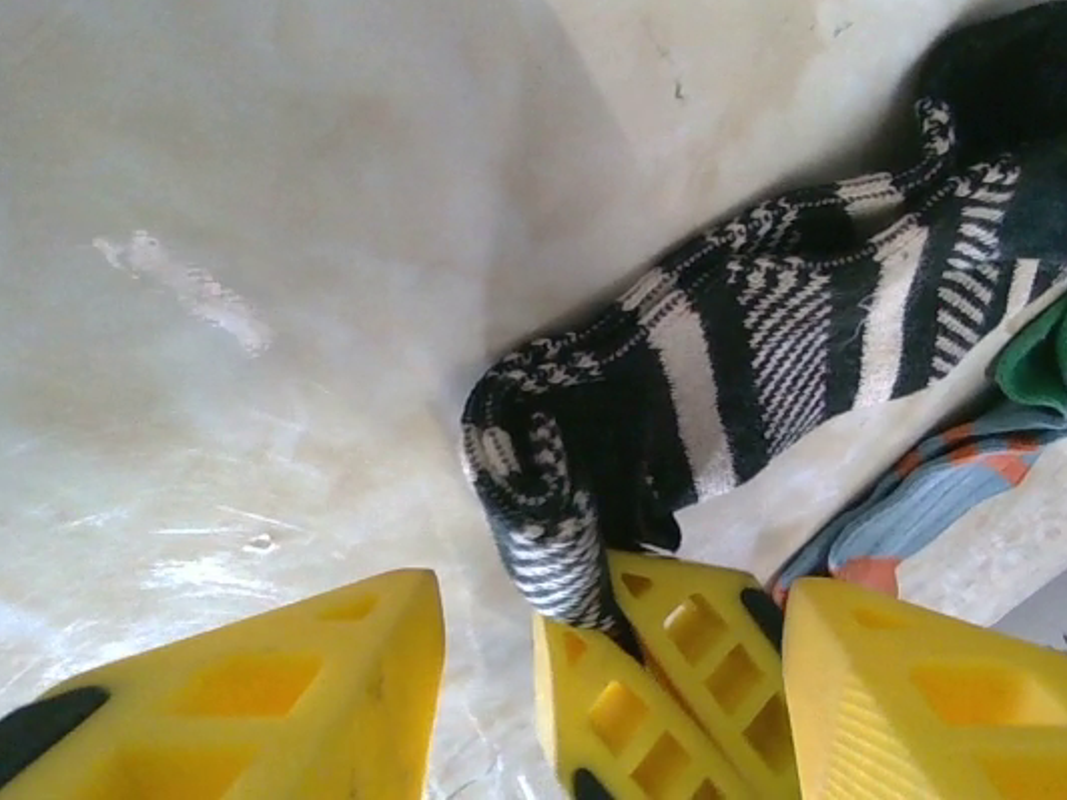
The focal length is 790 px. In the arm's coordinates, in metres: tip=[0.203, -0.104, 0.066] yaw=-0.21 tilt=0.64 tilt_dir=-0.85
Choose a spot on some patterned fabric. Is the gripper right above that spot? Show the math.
Patterned fabric: at (785, 319)
Where the gripper would land: (438, 318)
Error right in the image ≈ 0.061 m
Error up in the image ≈ -0.018 m
Image right, in the arm's axes = (cos(yaw), sin(yaw)) = (cos(-0.21), sin(-0.21)) = (0.978, -0.208)
Image up, in the arm's axes = (-sin(yaw), cos(yaw)) = (0.208, 0.978)
Move = error right · image right + error up · image up = 0.061 · (0.978, -0.208) + (-0.018) · (0.208, 0.978) = (0.056, -0.030) m
New position = tip + move = (0.203, -0.104) + (0.056, -0.030) = (0.259, -0.134) m
Length of the move = √(0.056² + (-0.030)²) = 0.064 m
Lined up (within 0.02 m)? 0.064 ≥ 0.02, so no
